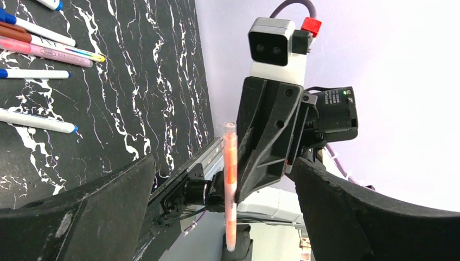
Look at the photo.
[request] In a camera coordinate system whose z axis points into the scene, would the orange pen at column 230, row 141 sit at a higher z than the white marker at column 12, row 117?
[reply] no
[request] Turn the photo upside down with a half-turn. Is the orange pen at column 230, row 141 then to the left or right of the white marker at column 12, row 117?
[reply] left
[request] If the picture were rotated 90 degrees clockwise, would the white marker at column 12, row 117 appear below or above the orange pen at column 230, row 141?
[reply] above
